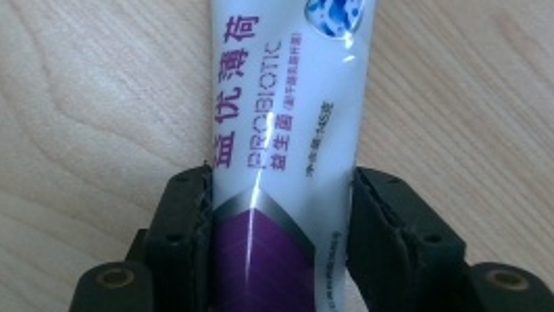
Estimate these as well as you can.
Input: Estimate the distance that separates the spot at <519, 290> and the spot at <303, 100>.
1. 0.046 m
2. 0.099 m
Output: 1
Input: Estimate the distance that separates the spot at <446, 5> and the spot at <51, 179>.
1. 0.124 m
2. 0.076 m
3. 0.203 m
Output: 1
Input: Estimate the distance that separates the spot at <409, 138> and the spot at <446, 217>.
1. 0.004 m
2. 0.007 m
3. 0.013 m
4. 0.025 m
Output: 4
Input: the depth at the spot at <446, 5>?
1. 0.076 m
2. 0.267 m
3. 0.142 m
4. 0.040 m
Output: 3
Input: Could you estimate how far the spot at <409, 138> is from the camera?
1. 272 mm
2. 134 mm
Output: 2
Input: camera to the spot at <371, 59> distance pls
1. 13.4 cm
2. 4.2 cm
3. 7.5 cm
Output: 1
